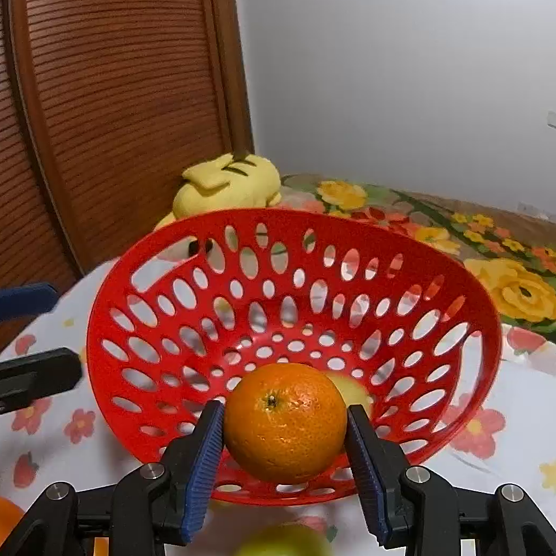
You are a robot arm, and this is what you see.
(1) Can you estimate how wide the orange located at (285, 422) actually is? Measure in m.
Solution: 0.04m
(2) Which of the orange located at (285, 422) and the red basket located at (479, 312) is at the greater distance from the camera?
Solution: the red basket
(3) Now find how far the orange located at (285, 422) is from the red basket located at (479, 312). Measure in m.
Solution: 0.13m
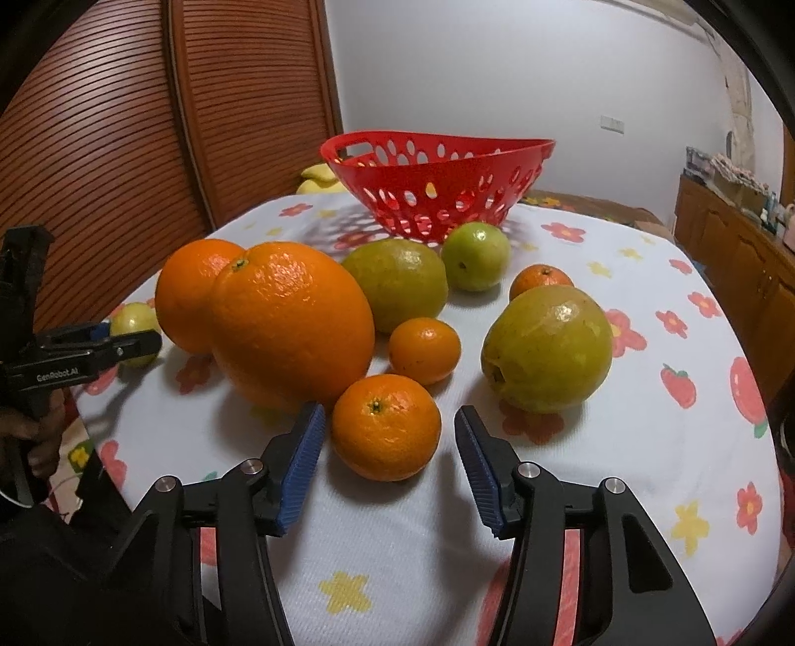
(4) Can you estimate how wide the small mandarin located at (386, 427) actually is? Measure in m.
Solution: 0.04m
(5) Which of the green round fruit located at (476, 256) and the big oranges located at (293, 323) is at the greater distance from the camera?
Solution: the green round fruit
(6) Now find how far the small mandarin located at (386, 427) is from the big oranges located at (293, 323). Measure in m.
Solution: 0.05m
